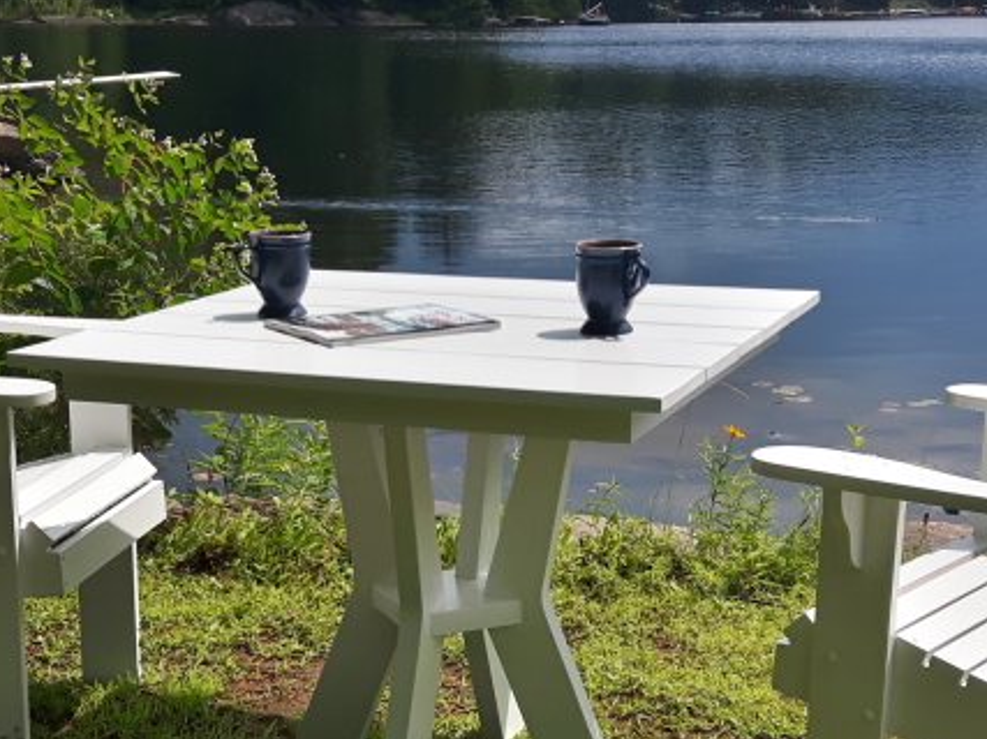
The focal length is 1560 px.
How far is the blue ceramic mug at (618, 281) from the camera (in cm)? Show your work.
Opposite edges: (613, 238), (613, 336)
Real size ≈ 15.2 cm
Size in the image = 336 - 238 = 98 px
Depth = focal length · real size / size in the image = 1560 · 15.2 / 98 = 242.0 cm
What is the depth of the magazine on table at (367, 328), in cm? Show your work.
Opposite edges: (265, 321), (498, 327)
Real size ≈ 37.2 cm
Size in the image = √((498 - 265)² + (327 - 321)²) = 233 px
Depth = focal length · real size / size in the image = 1560 · 37.2 / 233 = 249.1 cm
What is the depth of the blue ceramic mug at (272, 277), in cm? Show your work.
Opposite edges: (273, 227), (273, 318)
Real size ≈ 14.9 cm
Size in the image = 318 - 227 = 91 px
Depth = focal length · real size / size in the image = 1560 · 14.9 / 91 = 255.4 cm
